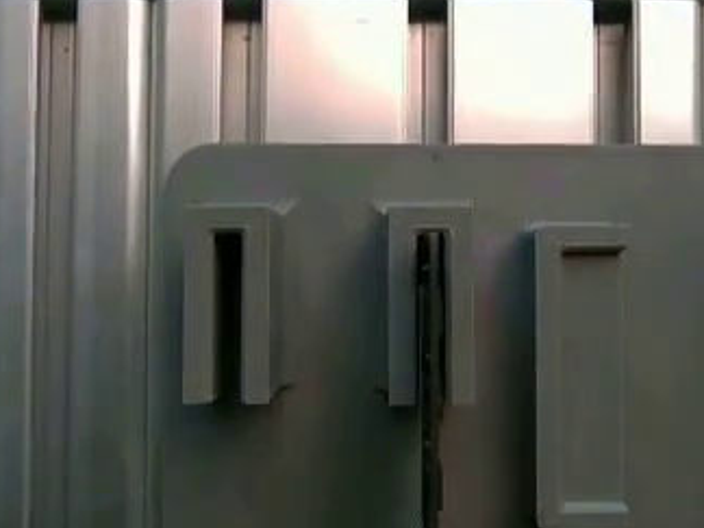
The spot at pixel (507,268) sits 0.174 m from the camera.
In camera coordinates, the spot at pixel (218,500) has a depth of 0.175 m.
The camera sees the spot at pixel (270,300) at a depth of 0.153 m.
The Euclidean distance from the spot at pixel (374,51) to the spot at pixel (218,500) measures 0.098 m.
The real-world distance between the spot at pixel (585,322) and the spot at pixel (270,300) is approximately 0.061 m.
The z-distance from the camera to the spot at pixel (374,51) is 0.180 m.
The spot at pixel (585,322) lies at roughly 0.166 m from the camera.
